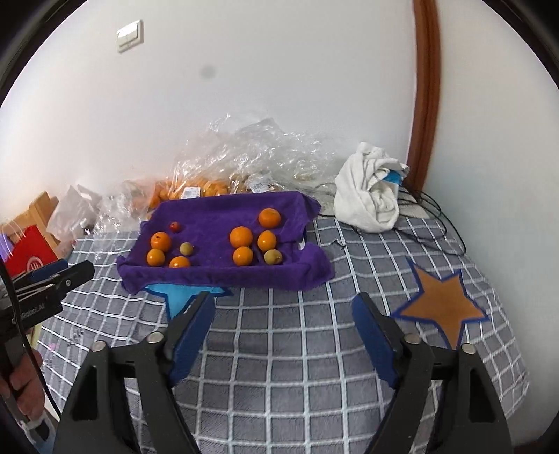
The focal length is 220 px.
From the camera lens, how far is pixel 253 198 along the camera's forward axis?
449 mm

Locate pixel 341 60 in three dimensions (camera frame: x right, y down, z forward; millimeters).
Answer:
(145, -448, 392)

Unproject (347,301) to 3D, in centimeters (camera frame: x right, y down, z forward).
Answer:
(9.1, 8.9, 28.7)

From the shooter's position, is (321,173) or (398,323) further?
(321,173)

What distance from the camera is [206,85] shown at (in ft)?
1.372

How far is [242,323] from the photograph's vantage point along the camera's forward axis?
0.272m

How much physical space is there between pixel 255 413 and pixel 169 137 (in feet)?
2.102

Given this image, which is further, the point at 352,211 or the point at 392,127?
the point at 392,127

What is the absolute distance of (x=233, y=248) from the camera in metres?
0.377

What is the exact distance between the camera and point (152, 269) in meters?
0.301

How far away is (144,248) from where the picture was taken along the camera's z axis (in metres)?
0.355

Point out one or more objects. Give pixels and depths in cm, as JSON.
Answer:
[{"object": "purple towel", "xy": [227, 276], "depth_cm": 30.7}, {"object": "small red fruit", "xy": [175, 226], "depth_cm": 40.8}, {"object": "brown star", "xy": [444, 304], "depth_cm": 25.7}, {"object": "yellow-green fruit", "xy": [186, 249], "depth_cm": 35.7}, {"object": "crumpled white cloth", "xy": [367, 199], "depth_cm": 36.3}]

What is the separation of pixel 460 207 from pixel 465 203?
2.3 centimetres

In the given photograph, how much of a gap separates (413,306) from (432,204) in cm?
36.9

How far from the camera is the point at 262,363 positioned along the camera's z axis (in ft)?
0.749

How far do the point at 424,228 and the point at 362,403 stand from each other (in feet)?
1.224

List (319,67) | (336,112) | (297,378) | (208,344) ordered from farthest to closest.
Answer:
(336,112) → (319,67) → (208,344) → (297,378)

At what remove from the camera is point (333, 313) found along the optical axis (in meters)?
0.276
